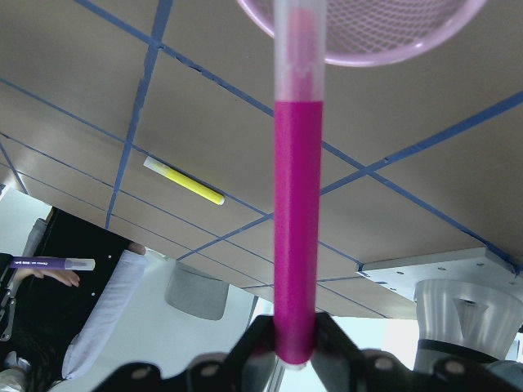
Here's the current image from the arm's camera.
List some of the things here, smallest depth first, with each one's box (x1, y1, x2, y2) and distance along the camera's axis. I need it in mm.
- pink mesh basket: [237, 0, 486, 67]; 153 mm
- yellow marker: [144, 157, 225, 205]; 573 mm

